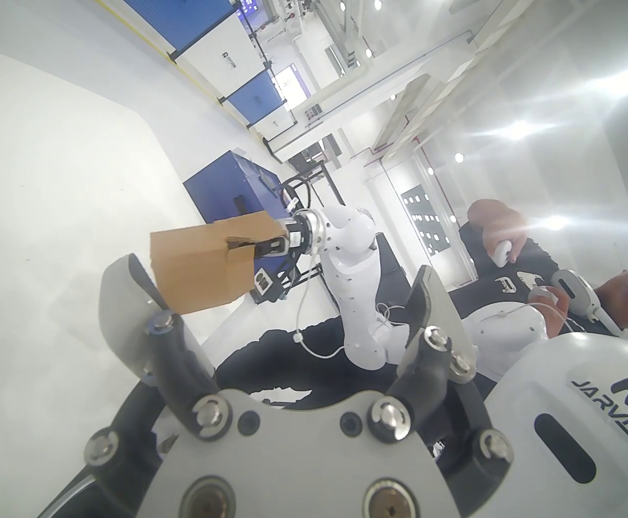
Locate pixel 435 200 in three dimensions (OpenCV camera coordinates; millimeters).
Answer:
(3393, -1618, 6807)

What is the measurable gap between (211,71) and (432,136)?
5.47m

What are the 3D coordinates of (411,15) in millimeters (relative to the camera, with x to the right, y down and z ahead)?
(1929, -4761, 4407)

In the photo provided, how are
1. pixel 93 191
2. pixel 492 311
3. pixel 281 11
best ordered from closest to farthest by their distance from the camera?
pixel 93 191 < pixel 492 311 < pixel 281 11

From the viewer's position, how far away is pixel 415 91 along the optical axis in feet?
19.19

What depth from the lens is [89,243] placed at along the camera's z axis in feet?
1.08

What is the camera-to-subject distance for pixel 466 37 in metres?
4.35

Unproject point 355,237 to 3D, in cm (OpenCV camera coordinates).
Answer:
(7.0, -3.6, 41.4)

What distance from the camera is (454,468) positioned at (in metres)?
0.06

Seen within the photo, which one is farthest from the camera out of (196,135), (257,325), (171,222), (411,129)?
(411,129)

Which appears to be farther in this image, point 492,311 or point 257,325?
point 257,325

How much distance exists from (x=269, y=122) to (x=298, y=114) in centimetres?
81.0

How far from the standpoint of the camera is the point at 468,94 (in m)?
5.01

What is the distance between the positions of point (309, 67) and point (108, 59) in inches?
209.68

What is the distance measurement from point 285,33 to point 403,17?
103.62 inches

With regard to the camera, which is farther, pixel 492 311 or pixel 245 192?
pixel 245 192

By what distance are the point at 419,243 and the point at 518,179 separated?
9.059ft

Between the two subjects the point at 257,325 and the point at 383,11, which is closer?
the point at 257,325

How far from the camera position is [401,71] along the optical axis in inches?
194.29

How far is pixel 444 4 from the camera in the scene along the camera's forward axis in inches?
158.85

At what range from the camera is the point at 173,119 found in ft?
7.75

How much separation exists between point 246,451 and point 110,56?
3.02m

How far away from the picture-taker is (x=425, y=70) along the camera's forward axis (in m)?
4.87
